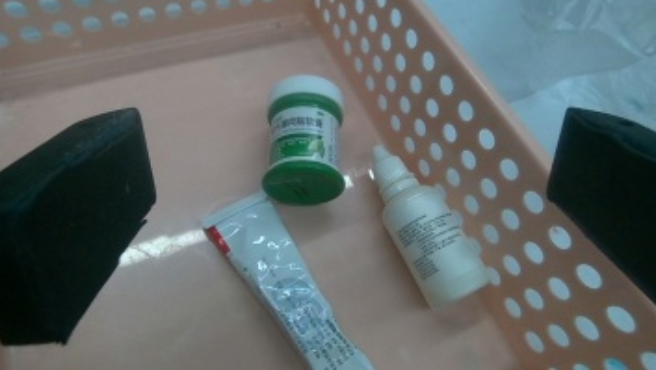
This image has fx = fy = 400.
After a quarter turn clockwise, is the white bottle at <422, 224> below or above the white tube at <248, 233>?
Below.
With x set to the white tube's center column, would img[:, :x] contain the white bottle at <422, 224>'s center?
No.
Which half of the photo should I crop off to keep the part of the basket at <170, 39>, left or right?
Right.
